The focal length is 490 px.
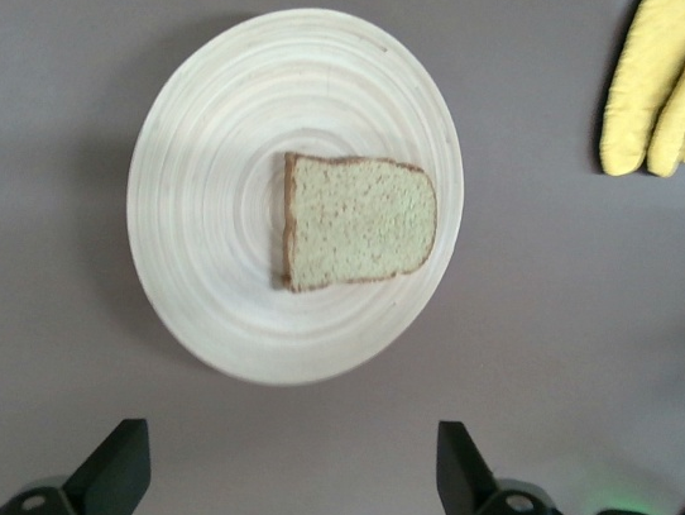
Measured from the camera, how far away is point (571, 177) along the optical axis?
61.7 cm

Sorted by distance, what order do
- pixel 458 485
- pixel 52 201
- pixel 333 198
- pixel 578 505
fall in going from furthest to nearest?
pixel 578 505 > pixel 333 198 > pixel 52 201 > pixel 458 485

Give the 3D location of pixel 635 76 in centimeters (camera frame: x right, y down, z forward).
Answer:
(35.6, -22.0, 61.0)

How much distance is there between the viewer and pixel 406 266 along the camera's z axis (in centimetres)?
46.2

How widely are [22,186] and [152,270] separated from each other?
0.10 metres

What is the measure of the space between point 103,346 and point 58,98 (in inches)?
7.33

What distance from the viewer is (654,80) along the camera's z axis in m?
0.63

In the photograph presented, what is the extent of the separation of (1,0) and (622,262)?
2.493ft

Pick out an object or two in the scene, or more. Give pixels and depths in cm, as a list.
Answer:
- plate (206, 209): 38.2 cm

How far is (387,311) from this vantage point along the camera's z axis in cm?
47.7

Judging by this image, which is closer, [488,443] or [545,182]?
[545,182]

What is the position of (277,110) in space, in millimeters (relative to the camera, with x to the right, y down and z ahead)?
(-53, -118, 394)

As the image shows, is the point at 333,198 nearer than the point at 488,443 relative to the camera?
Yes

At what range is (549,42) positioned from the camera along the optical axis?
0.55 m

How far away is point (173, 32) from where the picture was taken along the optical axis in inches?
14.07

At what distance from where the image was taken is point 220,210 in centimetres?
39.1

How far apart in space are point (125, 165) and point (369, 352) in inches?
10.66

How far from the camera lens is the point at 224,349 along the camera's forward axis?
1.333ft
